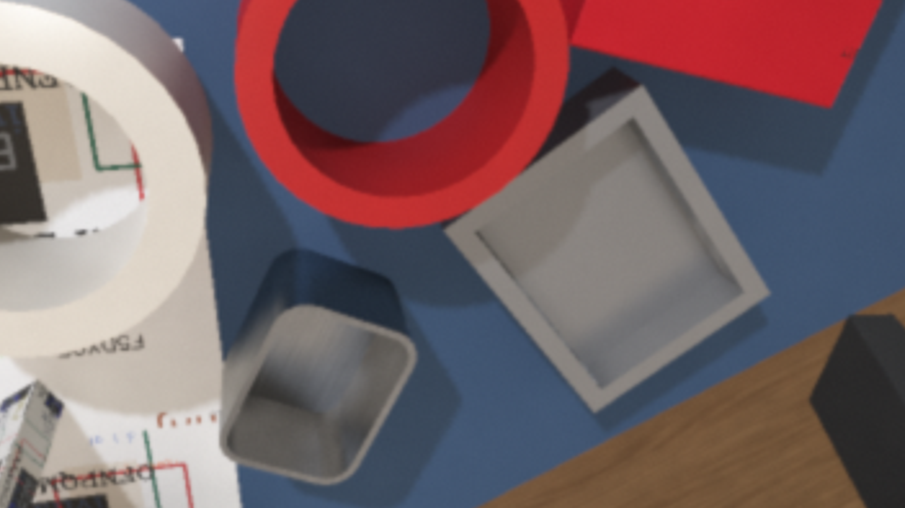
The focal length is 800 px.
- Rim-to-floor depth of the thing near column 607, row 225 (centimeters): 1.6
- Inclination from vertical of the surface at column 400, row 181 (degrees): 0
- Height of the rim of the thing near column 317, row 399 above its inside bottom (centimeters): 3.7
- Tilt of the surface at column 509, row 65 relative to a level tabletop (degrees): 90
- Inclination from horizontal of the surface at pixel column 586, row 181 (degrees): 0
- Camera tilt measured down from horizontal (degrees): 58
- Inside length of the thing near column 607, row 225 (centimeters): 9.3
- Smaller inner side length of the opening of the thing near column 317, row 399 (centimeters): 4.7
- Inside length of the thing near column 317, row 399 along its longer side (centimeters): 6.4
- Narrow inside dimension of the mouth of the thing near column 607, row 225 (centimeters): 6.7
